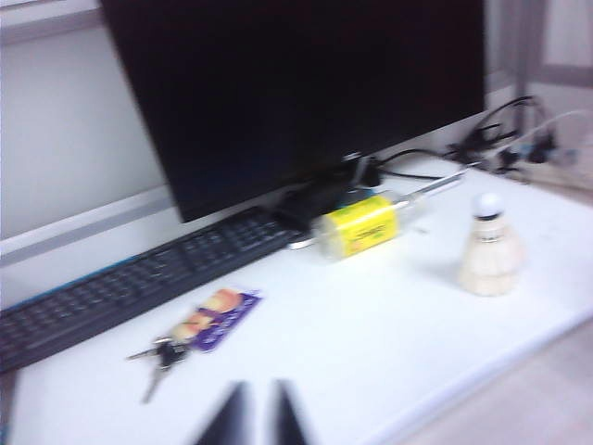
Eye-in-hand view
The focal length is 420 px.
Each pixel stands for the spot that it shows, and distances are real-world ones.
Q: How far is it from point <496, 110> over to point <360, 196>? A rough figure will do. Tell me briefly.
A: 43 cm or so.
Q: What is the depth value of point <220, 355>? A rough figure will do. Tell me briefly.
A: About 46 cm from the camera.
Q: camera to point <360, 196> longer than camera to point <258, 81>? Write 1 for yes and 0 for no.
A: 1
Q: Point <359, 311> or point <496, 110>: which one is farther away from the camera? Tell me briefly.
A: Point <496, 110>, I'd say.
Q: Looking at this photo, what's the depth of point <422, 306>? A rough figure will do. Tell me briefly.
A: About 47 cm.
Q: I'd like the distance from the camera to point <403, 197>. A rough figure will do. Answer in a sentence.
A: Point <403, 197> sits about 62 cm away.
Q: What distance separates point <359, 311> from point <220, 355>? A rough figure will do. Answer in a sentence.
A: That's roughly 16 cm.
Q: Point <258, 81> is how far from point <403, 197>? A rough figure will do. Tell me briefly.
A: ~26 cm
